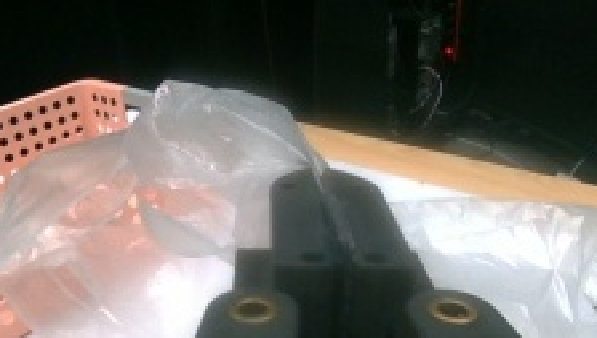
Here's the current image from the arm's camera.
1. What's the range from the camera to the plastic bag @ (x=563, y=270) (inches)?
14.0
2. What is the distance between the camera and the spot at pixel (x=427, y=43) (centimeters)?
211.3
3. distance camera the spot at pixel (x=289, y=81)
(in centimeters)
166.2
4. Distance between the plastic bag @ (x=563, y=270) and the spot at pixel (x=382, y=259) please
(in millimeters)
318
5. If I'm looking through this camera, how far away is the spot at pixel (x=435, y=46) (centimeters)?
213.4
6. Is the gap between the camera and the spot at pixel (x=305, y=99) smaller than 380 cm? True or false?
True.
